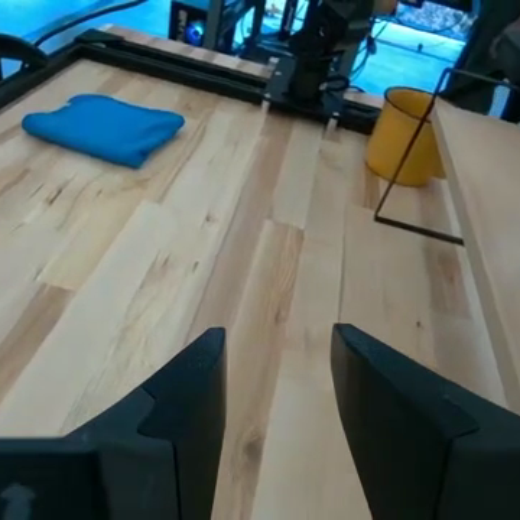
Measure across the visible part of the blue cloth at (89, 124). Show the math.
True size ≈ 15.5 cm
Edge pixels: (40, 112), (165, 143)
Size in the image = √((165 - 40)² + (143 - 112)²) = 129 px
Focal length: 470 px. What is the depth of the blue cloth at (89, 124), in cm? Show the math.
Distance = focal length × true size / size in the image = 470 × 15.5 / 129 = 56.5 cm
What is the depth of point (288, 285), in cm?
44.5
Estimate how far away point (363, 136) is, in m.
0.73
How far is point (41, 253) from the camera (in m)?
0.41
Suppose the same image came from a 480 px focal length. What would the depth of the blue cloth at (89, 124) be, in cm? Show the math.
Distance = focal length × true size / size in the image = 480 × 15.5 / 129 = 57.7 cm
